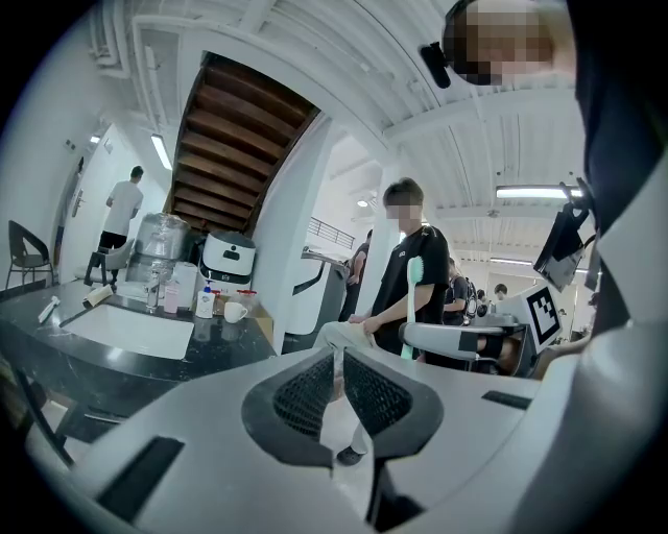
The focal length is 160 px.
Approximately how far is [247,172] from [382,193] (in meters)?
1.70

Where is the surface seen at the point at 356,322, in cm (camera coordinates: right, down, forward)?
(14.5, 37.0, 102.3)

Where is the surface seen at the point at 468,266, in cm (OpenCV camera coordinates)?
(421.2, -4.9, 412.7)

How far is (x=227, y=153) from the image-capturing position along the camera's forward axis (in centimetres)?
137.0

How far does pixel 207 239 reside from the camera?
135.3 centimetres

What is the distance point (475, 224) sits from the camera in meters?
2.58

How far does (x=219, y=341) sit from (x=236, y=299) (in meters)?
0.91

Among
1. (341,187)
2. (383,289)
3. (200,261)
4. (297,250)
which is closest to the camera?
(383,289)

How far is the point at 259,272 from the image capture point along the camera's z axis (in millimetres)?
1641

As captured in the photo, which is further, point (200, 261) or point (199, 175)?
point (199, 175)

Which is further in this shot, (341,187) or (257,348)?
(341,187)

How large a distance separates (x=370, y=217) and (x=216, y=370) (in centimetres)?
581.5

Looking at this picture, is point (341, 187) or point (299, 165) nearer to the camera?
point (299, 165)

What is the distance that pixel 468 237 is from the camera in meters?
3.19

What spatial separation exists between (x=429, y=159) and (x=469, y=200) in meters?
1.11

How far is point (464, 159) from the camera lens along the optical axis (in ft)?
4.44

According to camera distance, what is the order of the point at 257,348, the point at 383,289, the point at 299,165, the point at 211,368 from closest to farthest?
1. the point at 211,368
2. the point at 257,348
3. the point at 383,289
4. the point at 299,165

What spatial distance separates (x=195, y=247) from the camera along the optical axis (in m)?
1.81

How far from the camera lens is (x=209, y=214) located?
196.7 centimetres

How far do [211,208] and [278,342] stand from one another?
2169 millimetres

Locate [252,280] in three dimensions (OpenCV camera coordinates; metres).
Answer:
(-1.044, 0.152, 1.854)

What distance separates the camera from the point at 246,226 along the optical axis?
2.38 m

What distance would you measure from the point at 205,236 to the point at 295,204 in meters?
1.69
